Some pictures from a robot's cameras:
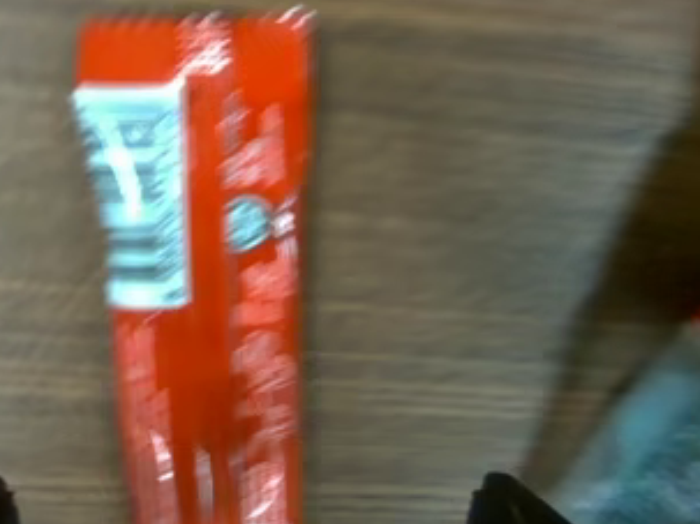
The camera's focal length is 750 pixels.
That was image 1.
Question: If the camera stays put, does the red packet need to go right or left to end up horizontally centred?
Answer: Right

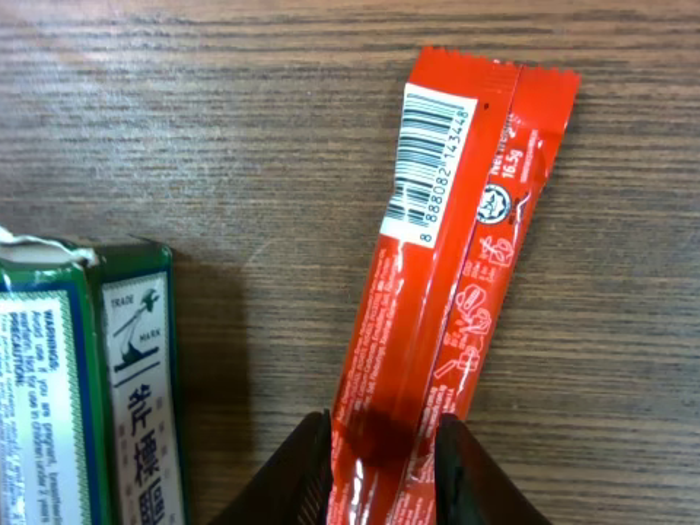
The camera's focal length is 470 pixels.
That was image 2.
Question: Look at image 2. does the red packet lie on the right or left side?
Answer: Right

